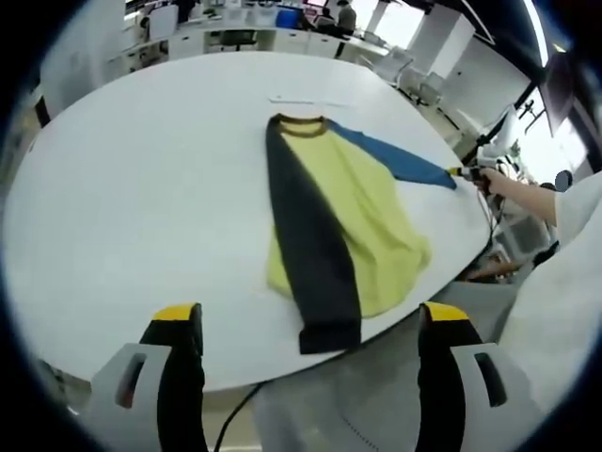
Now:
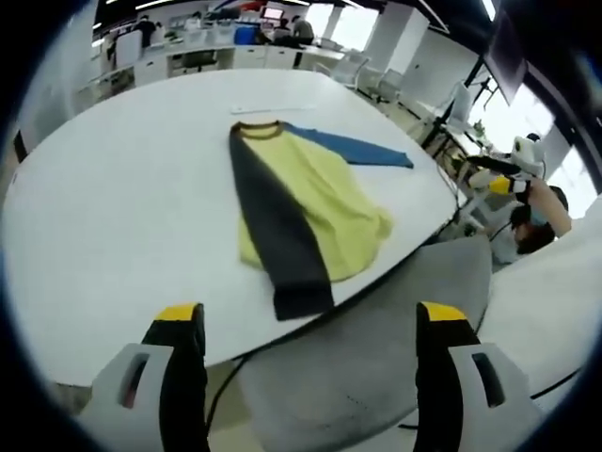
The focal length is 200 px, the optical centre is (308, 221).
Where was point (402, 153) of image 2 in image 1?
[446, 171]
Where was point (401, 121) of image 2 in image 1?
[441, 130]
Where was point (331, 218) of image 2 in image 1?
[371, 245]
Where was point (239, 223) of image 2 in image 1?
[270, 240]
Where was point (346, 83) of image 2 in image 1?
[389, 81]
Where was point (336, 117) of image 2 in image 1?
[382, 120]
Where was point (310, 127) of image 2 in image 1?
[357, 129]
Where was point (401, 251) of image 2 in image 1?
[433, 286]
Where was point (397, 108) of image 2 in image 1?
[435, 113]
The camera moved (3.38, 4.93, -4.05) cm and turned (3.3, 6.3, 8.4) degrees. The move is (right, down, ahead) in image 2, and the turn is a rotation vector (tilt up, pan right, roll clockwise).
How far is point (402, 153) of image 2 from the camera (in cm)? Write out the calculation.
In image 1: (446, 171)
Lens distortion: too large to triangulate
Estimated depth ≈ 63.4 cm
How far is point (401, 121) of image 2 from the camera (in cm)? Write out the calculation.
In image 1: (441, 130)
Lens distortion: too large to triangulate
Estimated depth ≈ 318.7 cm
